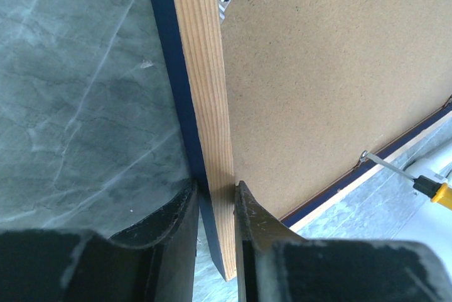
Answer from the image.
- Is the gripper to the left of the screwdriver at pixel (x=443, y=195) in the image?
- Yes.
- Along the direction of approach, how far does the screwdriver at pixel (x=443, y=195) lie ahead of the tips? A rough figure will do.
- 3 centimetres.
